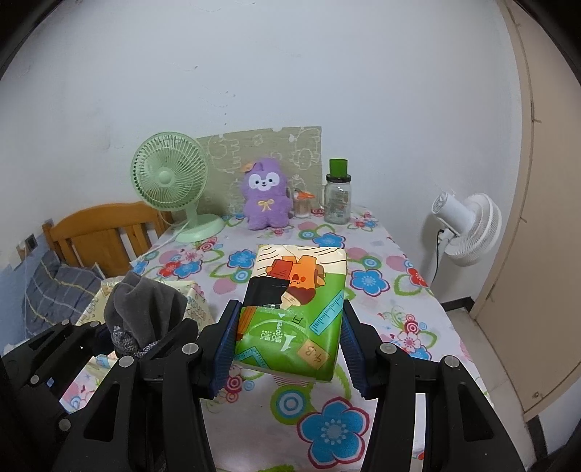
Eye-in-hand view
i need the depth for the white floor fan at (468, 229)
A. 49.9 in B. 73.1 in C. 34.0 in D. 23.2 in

D. 23.2 in

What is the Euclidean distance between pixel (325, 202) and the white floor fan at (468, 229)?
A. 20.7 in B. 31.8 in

A. 20.7 in

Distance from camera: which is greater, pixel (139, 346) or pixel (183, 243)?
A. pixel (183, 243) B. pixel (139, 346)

A. pixel (183, 243)

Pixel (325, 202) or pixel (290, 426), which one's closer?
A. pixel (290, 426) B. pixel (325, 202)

A. pixel (290, 426)

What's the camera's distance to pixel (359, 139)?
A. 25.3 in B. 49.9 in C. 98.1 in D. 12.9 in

A. 25.3 in

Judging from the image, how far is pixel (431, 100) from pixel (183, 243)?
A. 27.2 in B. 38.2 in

B. 38.2 in

